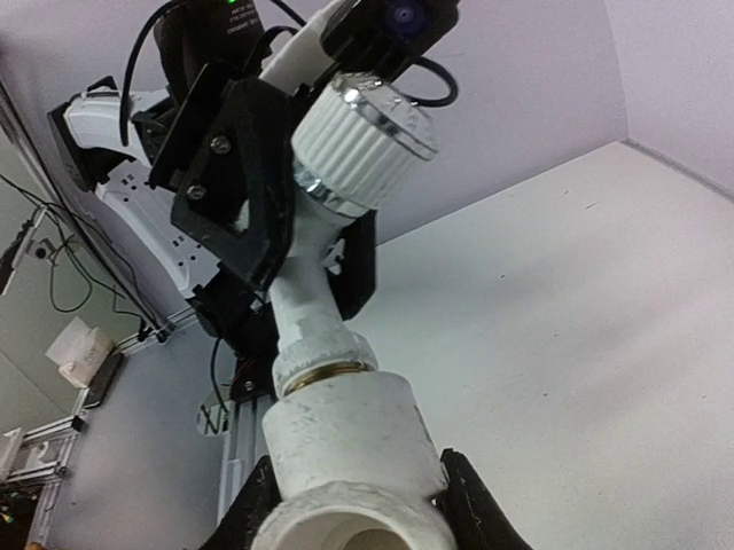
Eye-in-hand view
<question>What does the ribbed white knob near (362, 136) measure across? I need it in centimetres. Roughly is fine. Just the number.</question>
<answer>3</answer>
